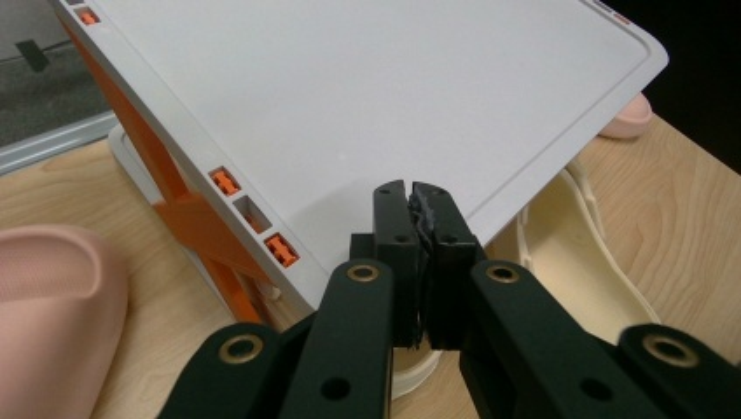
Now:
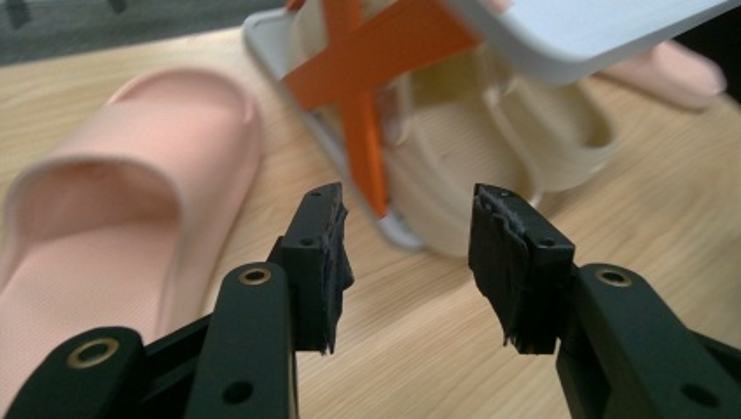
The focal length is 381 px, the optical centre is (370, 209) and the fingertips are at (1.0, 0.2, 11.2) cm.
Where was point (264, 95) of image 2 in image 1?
[138, 224]
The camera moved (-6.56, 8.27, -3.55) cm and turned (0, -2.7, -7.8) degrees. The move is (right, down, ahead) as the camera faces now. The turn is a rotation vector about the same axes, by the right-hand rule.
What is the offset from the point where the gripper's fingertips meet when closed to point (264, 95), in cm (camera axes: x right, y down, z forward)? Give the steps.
Same point in image 1: (138, 224)
Lens distortion: small
With the camera's turn undone = (138, 224) rotated by (0, 2.7, 7.8) degrees = (162, 194)
Shift in x = 162 - 264 = -102 px
Pixels from centre = 162 - 370 = -208 px
Depth = (focal length × move right - pixels from centre × move ahead) / shift = (381 × (-6.56) - (-208) × (-3.55)) / (-102) = (-2499.36 - 738.4) / (-102) = -3237.76 / (-102) = 31.7 cm
Right of the camera = (x - centre x) × depth / focal length = (264 - 370) × 31.7 / 381 = -8.8 cm
Down from the camera = (y - centre y) × depth / focal length = (95 - 209) × 31.7 / 381 = -9.5 cm
From the fingertips = (right, down, depth) - fingertips = (-8.8, -9.5, 31.7) - (1.0, 0.2, 11.2) = (-9.8, -9.7, 20.5) cm
Between the fingers? no
